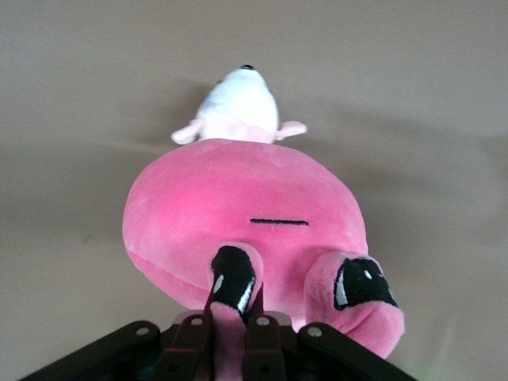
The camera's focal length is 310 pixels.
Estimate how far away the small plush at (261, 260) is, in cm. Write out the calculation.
Real span ≈ 13.0 cm
Endpoints: (172, 297), (362, 219)
Span in the image = √((362 − 172)² + (297 − 219)²) = 205 px
Depth = focal length × real span / span in the image = 310 × 13.0 / 205 = 19.7 cm
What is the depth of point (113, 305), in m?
0.55
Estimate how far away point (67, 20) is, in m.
0.44
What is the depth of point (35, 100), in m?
0.45
